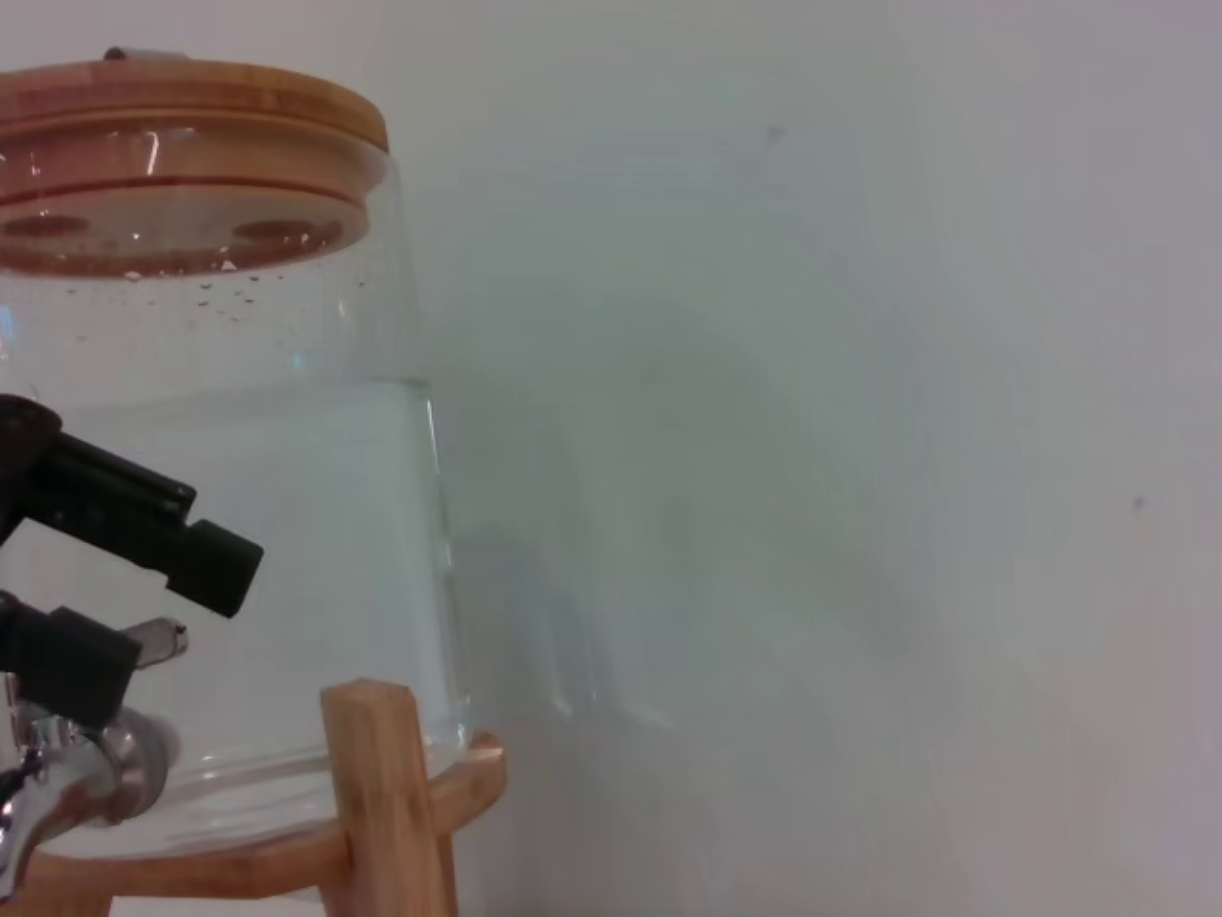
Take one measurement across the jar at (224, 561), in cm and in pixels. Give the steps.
Physical size ≈ 21.9 cm
Opposite edges: (171, 60), (253, 835)
Size in pixels = √((253 − 171)² + (835 − 60)²) = 779 px
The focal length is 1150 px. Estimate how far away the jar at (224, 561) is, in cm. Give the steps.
Distance = focal length × physical size ÷ size in pixels = 1150 × 21.9 ÷ 779 = 32.3 cm
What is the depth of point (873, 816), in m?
0.438
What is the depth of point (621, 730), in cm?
48.9
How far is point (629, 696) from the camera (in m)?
0.486
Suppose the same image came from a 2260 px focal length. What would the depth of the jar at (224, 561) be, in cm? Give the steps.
Distance = focal length × physical size ÷ size in pixels = 2260 × 21.9 ÷ 779 = 63.5 cm
